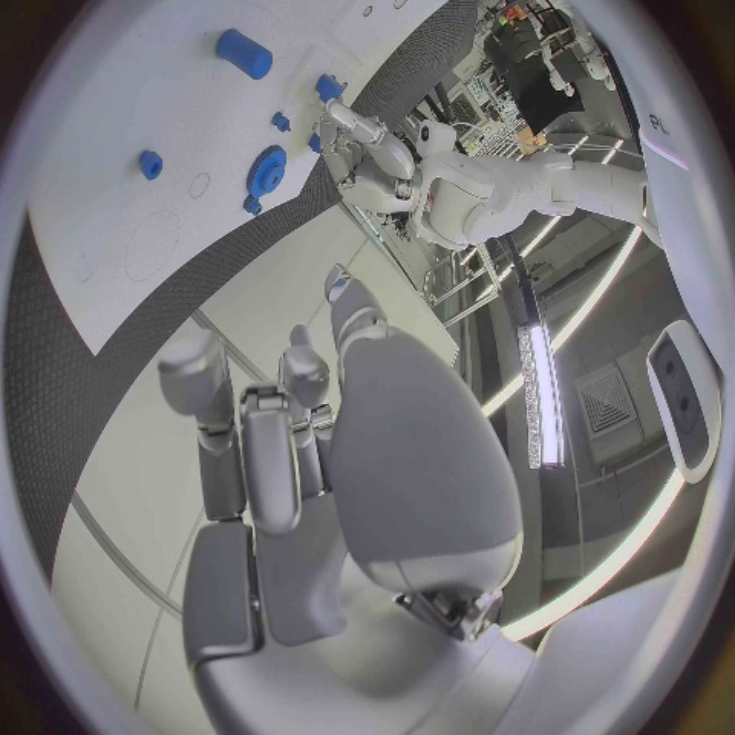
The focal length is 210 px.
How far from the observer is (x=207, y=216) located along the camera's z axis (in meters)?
0.179

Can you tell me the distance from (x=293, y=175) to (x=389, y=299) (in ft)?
3.480

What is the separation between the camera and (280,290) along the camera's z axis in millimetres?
1093

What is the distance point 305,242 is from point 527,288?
1.163m

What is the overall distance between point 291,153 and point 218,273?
21.8 cm

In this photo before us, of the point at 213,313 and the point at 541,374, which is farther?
the point at 213,313

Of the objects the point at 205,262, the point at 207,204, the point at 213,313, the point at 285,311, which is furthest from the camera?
the point at 285,311

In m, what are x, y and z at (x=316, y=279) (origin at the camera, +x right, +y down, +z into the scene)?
(-0.281, -0.446, 1.238)

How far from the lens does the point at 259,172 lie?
19.1 centimetres

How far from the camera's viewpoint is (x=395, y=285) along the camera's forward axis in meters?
1.296

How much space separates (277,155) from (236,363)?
2.972 feet

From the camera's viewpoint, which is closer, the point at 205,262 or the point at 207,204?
the point at 207,204

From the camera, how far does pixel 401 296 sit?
1311 millimetres

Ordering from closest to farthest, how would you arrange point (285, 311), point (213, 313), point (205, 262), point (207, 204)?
point (207, 204) < point (205, 262) < point (213, 313) < point (285, 311)

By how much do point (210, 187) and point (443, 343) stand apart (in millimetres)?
1459

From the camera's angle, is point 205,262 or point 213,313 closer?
point 205,262

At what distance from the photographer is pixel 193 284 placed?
26.4cm

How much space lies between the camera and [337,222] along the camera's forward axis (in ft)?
4.168

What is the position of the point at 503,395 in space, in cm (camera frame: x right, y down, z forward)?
(110.9, 17.2, 139.7)

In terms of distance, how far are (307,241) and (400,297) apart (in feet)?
2.163

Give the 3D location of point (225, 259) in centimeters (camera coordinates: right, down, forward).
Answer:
(-24.9, -16.1, 31.5)

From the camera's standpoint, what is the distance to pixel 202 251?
23.2cm

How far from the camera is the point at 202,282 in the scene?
290mm
